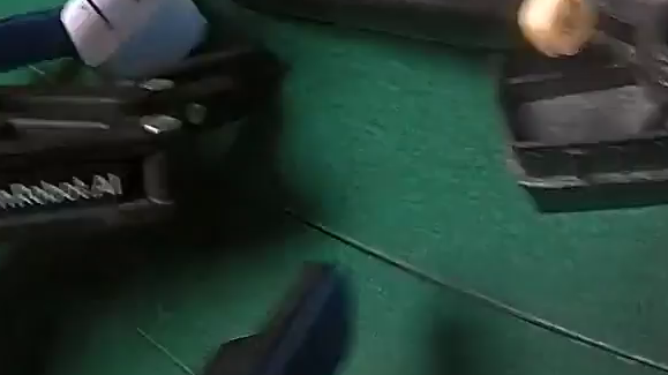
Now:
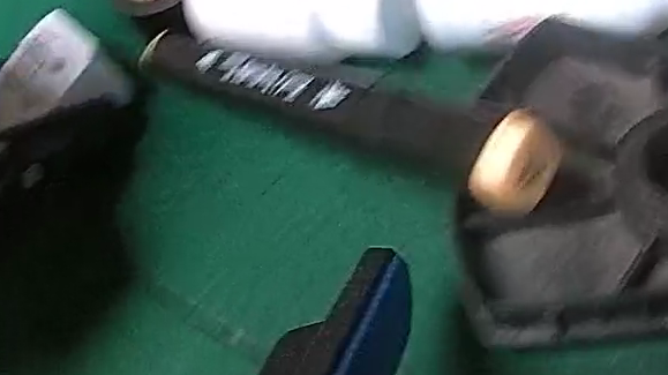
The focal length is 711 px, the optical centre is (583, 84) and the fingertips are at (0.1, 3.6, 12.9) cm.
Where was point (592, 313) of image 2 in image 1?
[612, 162]
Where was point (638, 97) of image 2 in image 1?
out of view
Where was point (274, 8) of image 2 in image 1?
out of view
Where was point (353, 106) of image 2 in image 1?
out of view
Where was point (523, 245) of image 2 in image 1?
[555, 107]
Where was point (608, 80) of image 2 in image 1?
out of view
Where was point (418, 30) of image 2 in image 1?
out of view
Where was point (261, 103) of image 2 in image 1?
out of view
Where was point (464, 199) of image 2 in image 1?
[508, 63]
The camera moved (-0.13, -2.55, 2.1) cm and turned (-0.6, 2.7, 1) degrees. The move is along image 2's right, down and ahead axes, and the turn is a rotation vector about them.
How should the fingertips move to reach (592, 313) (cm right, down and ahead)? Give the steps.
In image 1: (612, 162)
Lens distortion: small
Corrected for the turn = (612, 162) rotated by (0.6, -2.7, -1) degrees = (580, 154)
Parallax in y = 154 - 313 = -159 px
Pixels from centre = 154 - 84 = 70 px
Depth = (focal length · move down - pixels from centre · move ahead) / parallax = (711 · (-2.55) - 70 · 2.1) / (-159) = (-1813.05 - 147) / (-159) = -1960.05 / (-159) = 12.3 cm
Right of the camera = (x - centre x) · depth / focal length = (592 - 583) · 12.3 / 711 = 0.2 cm
Down from the camera = (y - centre y) · depth / focal length = (313 - 84) · 12.3 / 711 = 4.0 cm
From the fingertips = (right, down, depth) - fingertips = (0.2, 4.0, 12.3) - (0.1, 3.6, 12.9) = (0.1, 0.4, -0.6) cm
Between the fingers? yes
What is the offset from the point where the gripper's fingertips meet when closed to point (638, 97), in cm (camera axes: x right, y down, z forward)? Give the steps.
In image 1: out of view, so can't triangulate
Estimated depth ≈ 13.7 cm
Right of the camera = (x - centre x) · depth / focal length = (638 - 583) · 13.7 / 711 = 1.1 cm
Down from the camera = (y - centre y) · depth / focal length = (97 - 84) · 13.7 / 711 = 0.3 cm
From the fingertips = (right, down, depth) - fingertips = (1.1, 0.3, 13.7) - (0.1, 3.6, 12.9) = (1.0, -3.3, 0.8) cm
Between the fingers? no
